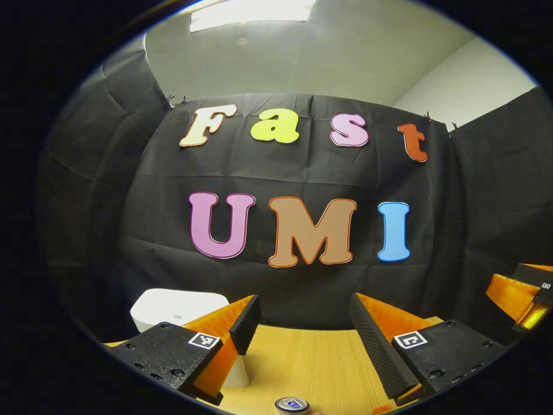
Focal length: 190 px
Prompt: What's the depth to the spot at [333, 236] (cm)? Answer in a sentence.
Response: The spot at [333, 236] is at a depth of 64.0 centimetres.

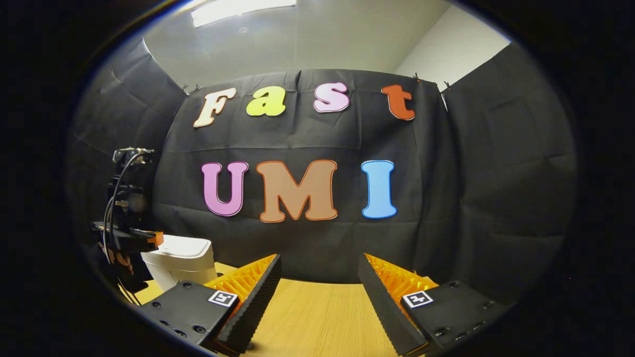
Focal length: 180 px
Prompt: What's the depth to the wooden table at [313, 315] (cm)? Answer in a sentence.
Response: The wooden table at [313, 315] is at a depth of 40.4 centimetres.

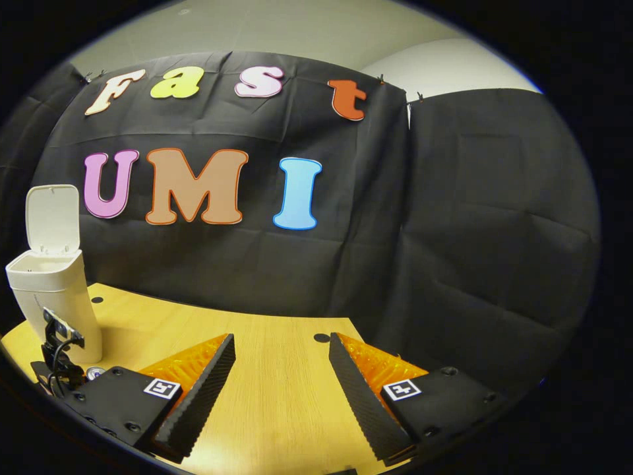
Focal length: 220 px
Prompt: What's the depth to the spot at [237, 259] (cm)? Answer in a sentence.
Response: The spot at [237, 259] is at a depth of 74.4 centimetres.

